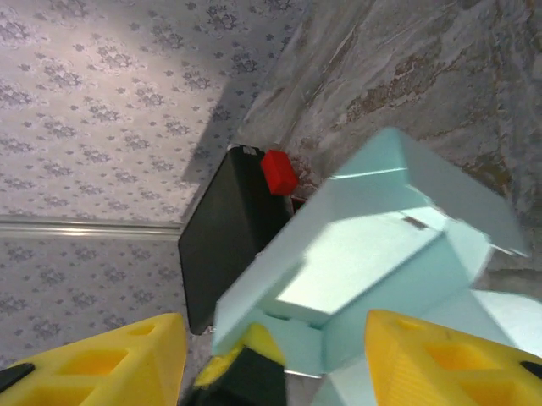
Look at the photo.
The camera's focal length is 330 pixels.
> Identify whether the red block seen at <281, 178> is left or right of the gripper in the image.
For the red block seen at <281, 178>, it's right.
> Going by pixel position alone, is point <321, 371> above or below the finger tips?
In the shot, point <321, 371> is below the finger tips.
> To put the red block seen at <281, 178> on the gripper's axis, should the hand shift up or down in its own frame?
In the gripper frame, the vertical direction toward the red block seen at <281, 178> is down.
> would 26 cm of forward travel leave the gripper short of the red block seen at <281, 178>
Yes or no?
Yes
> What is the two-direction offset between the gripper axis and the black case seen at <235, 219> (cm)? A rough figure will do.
To center the black case seen at <235, 219> on the tool axis, the gripper moves 5 cm left and 15 cm down.
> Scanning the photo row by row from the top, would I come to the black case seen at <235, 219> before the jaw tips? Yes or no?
Yes.
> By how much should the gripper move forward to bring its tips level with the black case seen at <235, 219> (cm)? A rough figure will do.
Estimated 34 cm.
